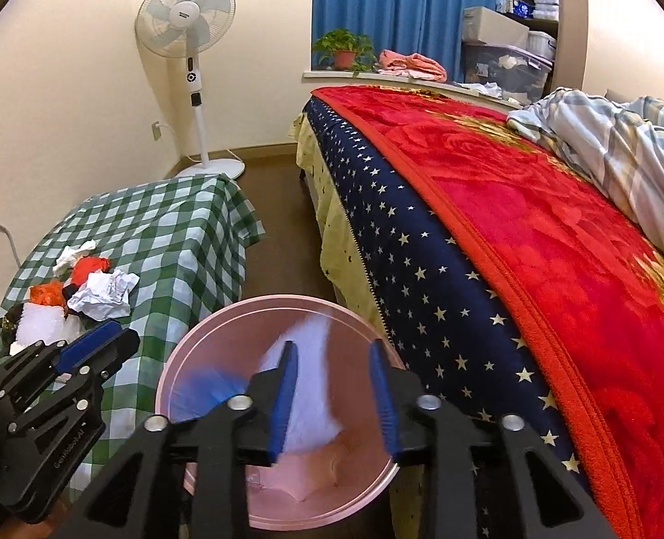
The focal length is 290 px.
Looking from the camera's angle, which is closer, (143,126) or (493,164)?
(493,164)

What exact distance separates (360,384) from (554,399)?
0.780 ft

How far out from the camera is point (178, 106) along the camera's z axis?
47.55 inches

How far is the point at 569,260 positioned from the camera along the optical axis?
0.167 m

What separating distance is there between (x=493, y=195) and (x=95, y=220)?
2.327 ft

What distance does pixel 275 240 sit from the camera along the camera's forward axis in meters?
1.000

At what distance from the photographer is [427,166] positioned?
0.956 feet

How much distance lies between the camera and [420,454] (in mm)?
62

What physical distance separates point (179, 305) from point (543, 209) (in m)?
0.413

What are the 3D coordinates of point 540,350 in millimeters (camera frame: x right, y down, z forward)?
(116, 44, 123)

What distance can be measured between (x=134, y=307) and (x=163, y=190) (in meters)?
0.330

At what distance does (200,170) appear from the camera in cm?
126.5

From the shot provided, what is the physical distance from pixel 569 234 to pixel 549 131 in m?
0.578

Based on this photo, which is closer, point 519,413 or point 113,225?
point 519,413

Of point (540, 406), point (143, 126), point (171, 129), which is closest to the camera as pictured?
point (540, 406)

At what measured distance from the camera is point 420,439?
0.214 feet

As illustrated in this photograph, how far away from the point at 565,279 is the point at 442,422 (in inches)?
6.50

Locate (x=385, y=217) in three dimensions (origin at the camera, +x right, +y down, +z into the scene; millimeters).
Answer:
(54, -53, 283)

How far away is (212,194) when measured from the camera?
484 mm

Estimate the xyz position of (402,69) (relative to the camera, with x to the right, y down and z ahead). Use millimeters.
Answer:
(416, -1195, 1355)

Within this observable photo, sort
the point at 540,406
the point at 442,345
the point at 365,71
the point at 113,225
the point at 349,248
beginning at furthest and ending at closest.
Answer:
the point at 365,71, the point at 113,225, the point at 349,248, the point at 442,345, the point at 540,406

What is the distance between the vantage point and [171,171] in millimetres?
1292

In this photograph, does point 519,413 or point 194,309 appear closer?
point 519,413
